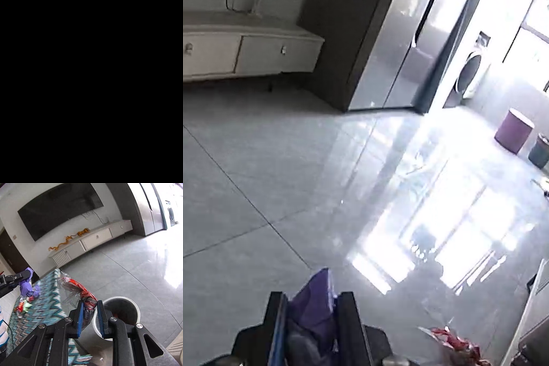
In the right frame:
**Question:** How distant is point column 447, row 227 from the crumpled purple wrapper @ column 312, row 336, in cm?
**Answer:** About 141.0 centimetres, straight-line.

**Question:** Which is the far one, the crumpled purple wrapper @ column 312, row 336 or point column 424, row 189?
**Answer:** Point column 424, row 189 is the more distant one.

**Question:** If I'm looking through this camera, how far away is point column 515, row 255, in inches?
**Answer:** Depth: 60.6 inches.

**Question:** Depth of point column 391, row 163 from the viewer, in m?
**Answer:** Estimated at 1.713 metres.

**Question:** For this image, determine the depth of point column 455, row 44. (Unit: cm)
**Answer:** It's 236.3 centimetres away.

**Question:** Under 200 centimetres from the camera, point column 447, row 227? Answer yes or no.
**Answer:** yes

